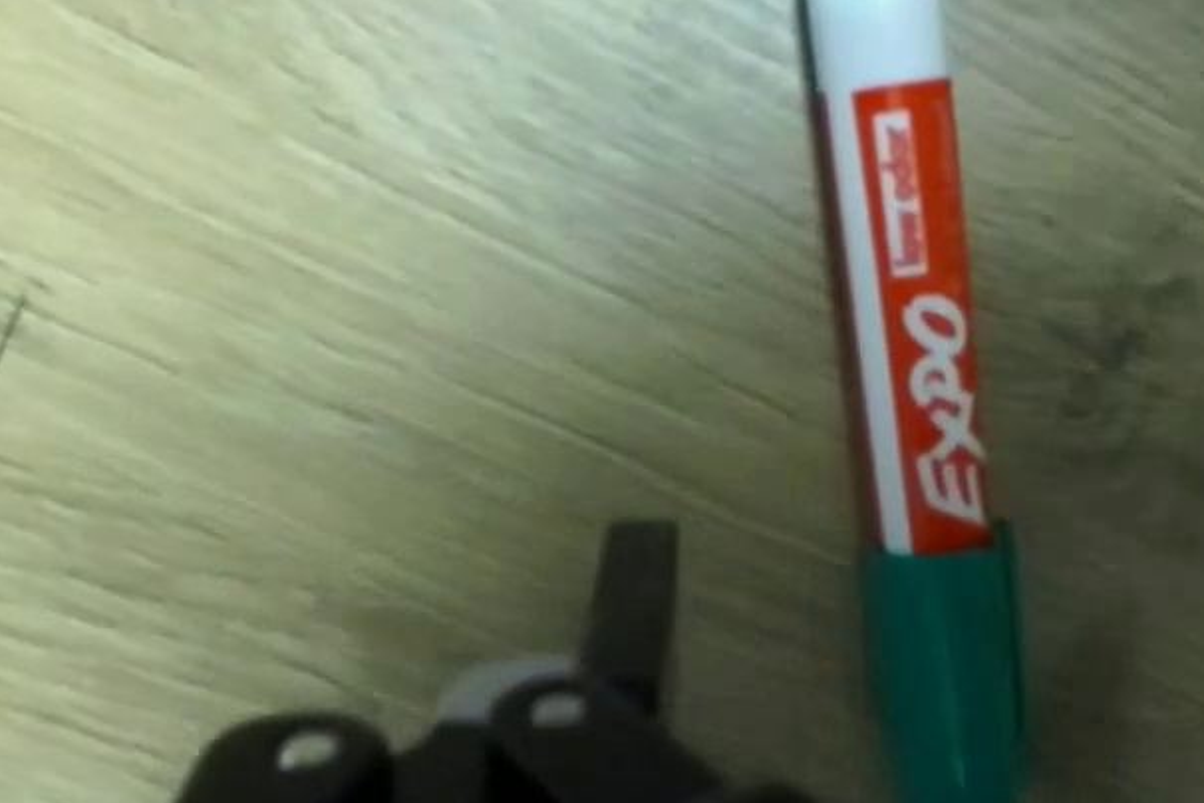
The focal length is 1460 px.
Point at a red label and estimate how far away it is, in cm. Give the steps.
Position in the image: (904, 112)
Endpoints: (900, 86), (956, 550)
Apparent span = √((956 - 900)² + (550 - 86)²) = 467 px
Actual span ≈ 6.5 cm
Distance = focal length · actual span / apparent span = 1460 · 6.5 / 467 = 20.3 cm
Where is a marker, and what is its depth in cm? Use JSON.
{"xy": [938, 559], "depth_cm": 20.6}
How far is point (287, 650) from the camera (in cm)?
22.0
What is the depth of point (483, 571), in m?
0.219
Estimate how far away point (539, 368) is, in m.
0.213
